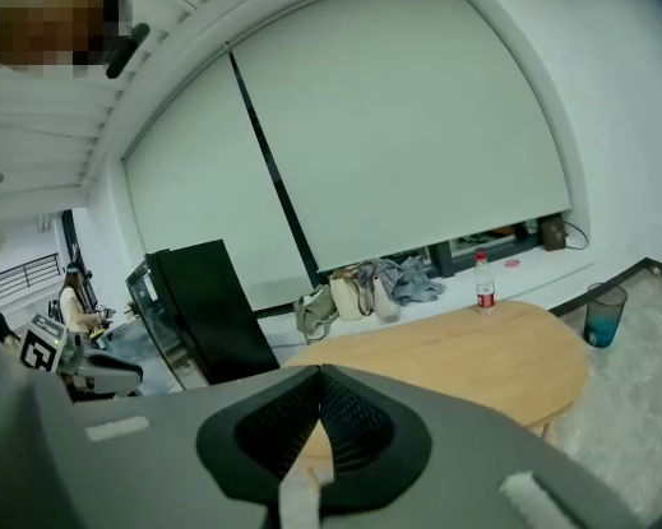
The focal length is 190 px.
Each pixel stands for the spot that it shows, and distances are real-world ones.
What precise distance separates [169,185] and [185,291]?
4.625ft

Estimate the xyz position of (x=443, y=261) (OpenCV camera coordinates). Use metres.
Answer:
(0.665, -0.018, 1.062)

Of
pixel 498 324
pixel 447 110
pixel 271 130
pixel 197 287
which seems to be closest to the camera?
pixel 498 324

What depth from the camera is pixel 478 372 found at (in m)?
0.388

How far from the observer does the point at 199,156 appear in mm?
1210

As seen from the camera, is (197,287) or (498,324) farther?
(197,287)

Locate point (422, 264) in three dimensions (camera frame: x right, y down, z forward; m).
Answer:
(0.567, -0.002, 1.136)

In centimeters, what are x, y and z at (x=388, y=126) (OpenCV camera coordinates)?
(32.3, -76.2, 92.7)

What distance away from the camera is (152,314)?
2.018ft

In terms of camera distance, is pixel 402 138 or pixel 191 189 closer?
pixel 402 138

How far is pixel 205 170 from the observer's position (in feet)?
4.026

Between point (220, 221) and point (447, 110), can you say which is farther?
point (220, 221)

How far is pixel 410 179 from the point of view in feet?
3.225

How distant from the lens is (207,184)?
1254 mm

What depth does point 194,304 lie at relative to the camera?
65.7cm

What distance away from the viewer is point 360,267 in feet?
3.330

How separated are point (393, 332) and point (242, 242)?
1.142 metres

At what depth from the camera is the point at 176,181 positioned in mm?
1319

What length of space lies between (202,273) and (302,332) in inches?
25.63

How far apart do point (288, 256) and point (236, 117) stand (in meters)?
1.059

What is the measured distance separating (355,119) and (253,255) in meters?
1.095

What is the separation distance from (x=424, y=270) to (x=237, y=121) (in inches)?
62.38

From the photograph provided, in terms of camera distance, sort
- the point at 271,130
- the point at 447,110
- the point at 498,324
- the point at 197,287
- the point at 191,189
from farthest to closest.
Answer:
the point at 191,189 → the point at 271,130 → the point at 447,110 → the point at 197,287 → the point at 498,324
